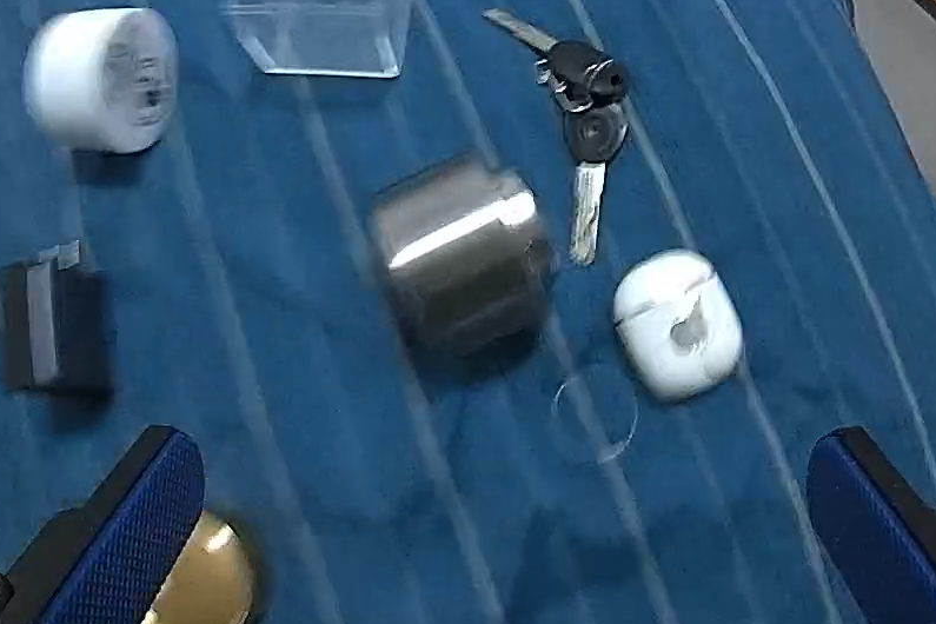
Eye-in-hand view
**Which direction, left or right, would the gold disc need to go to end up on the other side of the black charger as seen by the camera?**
left

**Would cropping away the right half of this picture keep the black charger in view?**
yes

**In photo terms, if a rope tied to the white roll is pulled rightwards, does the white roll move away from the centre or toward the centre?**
toward the centre

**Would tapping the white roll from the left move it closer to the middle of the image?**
yes

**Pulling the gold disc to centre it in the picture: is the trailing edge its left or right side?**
left

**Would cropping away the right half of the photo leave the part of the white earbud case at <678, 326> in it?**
no

